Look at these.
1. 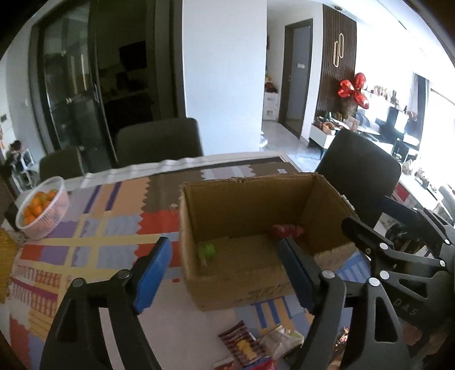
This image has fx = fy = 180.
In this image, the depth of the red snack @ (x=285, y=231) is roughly 31.6 centimetres.
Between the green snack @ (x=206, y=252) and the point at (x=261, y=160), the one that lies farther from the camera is the point at (x=261, y=160).
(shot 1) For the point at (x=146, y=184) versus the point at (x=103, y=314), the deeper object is the point at (x=146, y=184).
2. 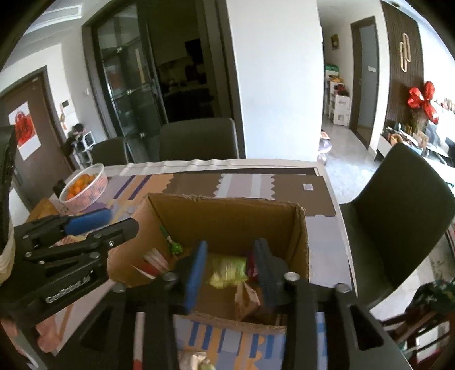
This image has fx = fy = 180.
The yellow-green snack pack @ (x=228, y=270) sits 29.3 centimetres from the camera.
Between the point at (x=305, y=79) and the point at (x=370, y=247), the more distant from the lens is the point at (x=305, y=79).
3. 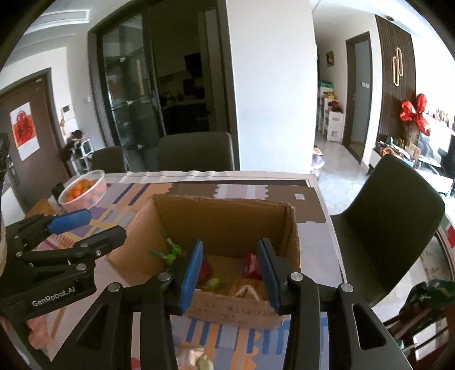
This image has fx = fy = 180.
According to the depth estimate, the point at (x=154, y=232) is 29.1 centimetres from the camera.
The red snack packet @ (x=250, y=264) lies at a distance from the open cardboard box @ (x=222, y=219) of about 9.0 centimetres.
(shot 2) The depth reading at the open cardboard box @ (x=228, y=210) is 23.7 centimetres.
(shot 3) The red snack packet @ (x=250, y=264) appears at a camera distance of 27.4 centimetres.
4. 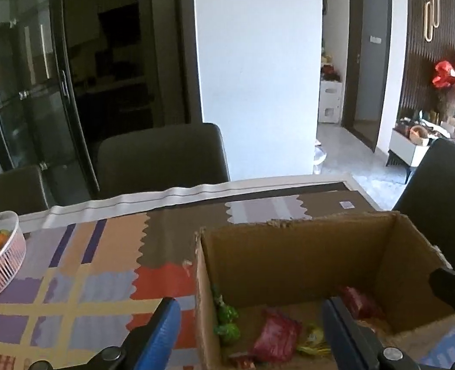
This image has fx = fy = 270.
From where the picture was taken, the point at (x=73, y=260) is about 44.4 centimetres away.
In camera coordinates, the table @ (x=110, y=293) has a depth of 37.3 centimetres.
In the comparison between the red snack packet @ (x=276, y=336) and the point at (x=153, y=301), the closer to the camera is the red snack packet @ (x=276, y=336).
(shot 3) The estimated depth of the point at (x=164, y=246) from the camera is 32.0 centimetres.
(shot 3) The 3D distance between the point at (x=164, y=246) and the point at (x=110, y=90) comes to 197.5 centimetres.
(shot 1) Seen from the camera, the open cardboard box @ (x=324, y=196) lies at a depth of 26.2 centimetres.
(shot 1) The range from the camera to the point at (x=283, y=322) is 21.8 centimetres.
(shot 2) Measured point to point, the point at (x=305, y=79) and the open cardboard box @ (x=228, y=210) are 116.8 centimetres apart.
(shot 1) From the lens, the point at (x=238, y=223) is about 31.2 centimetres away.
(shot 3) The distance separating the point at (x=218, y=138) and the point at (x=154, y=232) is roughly 53.2 centimetres.
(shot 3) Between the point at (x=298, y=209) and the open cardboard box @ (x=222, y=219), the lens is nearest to the open cardboard box @ (x=222, y=219).
